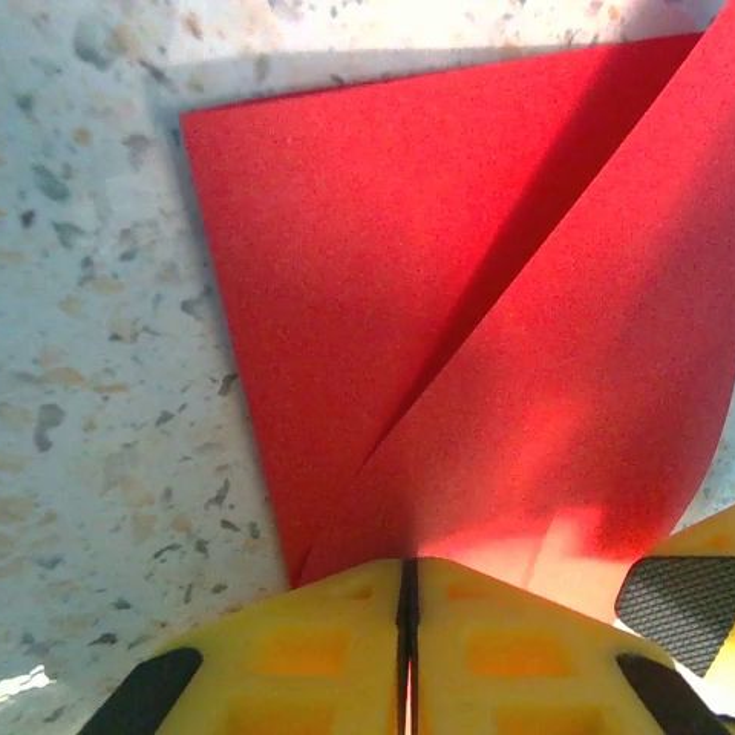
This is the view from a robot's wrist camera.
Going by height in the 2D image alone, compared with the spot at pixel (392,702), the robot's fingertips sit higher.
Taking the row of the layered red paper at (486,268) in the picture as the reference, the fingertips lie below it.
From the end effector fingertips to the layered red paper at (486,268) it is 5.1 cm.
